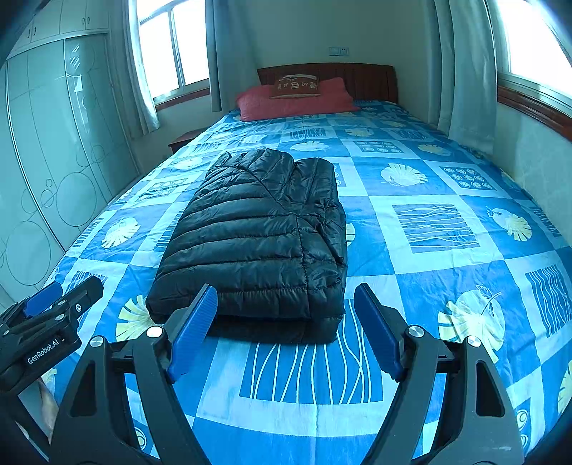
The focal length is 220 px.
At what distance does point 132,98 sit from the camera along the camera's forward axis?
153.6cm

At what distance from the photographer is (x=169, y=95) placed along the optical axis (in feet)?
5.693

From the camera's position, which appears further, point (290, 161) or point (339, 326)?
point (290, 161)

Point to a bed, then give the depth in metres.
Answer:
(411, 229), 0.365 metres

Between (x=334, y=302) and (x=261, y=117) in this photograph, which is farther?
(x=261, y=117)

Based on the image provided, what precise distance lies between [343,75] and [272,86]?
0.598 m

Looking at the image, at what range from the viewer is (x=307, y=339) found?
233mm

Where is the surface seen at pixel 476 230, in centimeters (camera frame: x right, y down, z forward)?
(38.4, 0.1, 32.4)

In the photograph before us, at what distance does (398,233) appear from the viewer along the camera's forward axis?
0.364 meters

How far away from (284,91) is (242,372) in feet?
5.076

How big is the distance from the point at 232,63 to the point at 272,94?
540 mm

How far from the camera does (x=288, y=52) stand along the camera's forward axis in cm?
137.3

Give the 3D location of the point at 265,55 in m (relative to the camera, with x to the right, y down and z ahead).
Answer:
(-0.187, -1.456, 1.397)

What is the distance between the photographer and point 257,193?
32.0cm

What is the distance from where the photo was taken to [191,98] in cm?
166.7

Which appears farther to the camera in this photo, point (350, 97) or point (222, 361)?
point (350, 97)

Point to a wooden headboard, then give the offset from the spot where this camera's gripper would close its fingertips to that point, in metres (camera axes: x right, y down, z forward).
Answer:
[361, 81], offset (0.601, -1.247, 1.282)

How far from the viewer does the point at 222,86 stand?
4.876ft

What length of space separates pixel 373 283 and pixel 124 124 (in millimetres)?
2732
